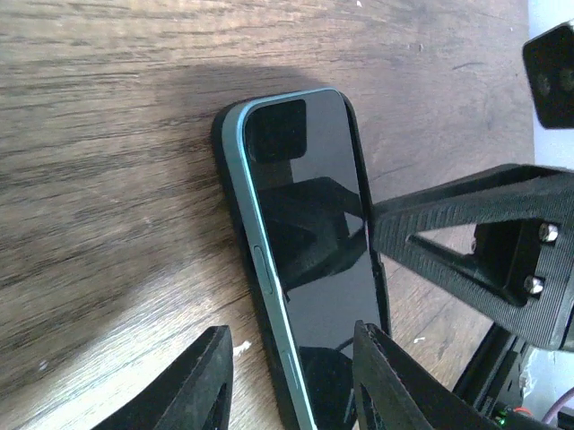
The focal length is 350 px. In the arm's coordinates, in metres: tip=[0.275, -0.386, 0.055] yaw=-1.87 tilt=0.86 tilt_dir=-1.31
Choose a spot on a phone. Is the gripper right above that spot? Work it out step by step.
Phone: pixel (288, 151)
Spot straight below the gripper: (206, 312)
Error right in the image ≈ 0.025 m
Error up in the image ≈ 0.059 m
Image right, in the arm's axes = (cos(yaw), sin(yaw)) = (cos(-1.87), sin(-1.87)) = (-0.295, -0.956)
Image up, in the arm's axes = (-sin(yaw), cos(yaw)) = (0.956, -0.295)
Move = error right × image right + error up × image up = 0.025 × (-0.295, -0.956) + 0.059 × (0.956, -0.295) = (0.049, -0.041) m
New position = tip + move = (0.275, -0.386) + (0.049, -0.041) = (0.324, -0.427) m
Distance to move = √(0.049² + (-0.041)²) = 0.064 m
Lined up (within 0.02 m)? 0.064 ≥ 0.02, so no
